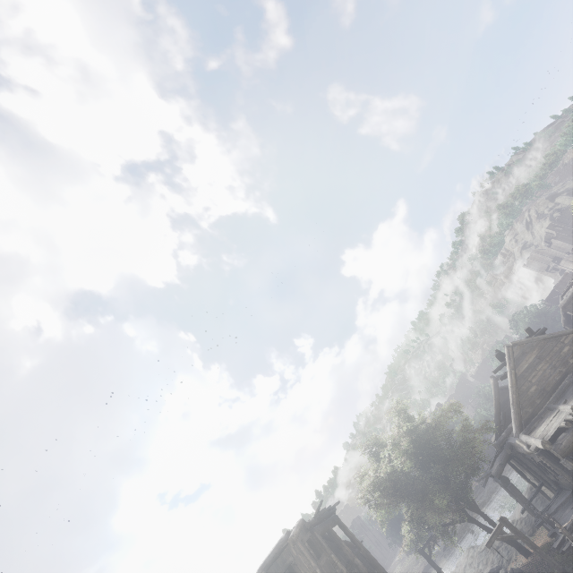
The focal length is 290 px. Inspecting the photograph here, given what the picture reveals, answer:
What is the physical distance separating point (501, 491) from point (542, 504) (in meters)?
26.3

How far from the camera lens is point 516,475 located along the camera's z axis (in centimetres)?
4538

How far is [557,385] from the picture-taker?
16.0 m

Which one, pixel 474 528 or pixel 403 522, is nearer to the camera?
pixel 403 522

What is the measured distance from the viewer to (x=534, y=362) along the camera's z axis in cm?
1691

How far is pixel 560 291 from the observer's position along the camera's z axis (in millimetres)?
58312

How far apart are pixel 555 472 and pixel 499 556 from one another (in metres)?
17.6

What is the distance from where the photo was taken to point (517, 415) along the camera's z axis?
1608 cm

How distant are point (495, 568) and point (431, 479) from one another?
8.23m

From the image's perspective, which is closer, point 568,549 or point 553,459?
point 568,549

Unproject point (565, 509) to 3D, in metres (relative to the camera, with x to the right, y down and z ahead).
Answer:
(14.42, 11.55, 14.81)

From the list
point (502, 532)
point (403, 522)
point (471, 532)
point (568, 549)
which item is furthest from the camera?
point (471, 532)

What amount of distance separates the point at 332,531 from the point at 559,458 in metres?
13.6

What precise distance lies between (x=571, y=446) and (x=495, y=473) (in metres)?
7.43

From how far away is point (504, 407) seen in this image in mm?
27297

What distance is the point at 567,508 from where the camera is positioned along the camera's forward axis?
48.5 ft

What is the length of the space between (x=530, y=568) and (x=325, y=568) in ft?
52.2

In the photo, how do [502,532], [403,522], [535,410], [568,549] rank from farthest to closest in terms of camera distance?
[403,522] → [502,532] → [535,410] → [568,549]

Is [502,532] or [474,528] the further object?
[474,528]

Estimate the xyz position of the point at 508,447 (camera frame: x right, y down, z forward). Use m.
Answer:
(14.62, 10.56, 18.83)

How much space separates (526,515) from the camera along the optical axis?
25719mm

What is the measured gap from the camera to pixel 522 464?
19.9 m

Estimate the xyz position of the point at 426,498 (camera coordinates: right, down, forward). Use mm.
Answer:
(10966, 16571, 22422)
